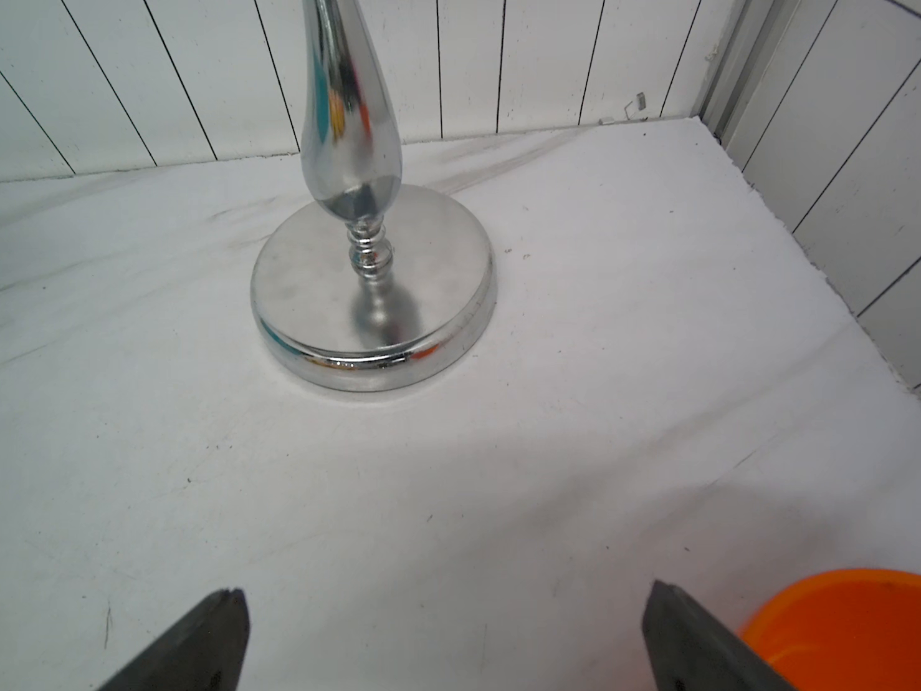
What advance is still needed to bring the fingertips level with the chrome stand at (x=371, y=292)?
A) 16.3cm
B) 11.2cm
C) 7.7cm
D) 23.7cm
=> A
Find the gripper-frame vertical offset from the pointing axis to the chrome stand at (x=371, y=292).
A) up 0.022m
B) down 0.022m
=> A
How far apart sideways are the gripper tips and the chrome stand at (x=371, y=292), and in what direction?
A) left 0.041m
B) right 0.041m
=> A
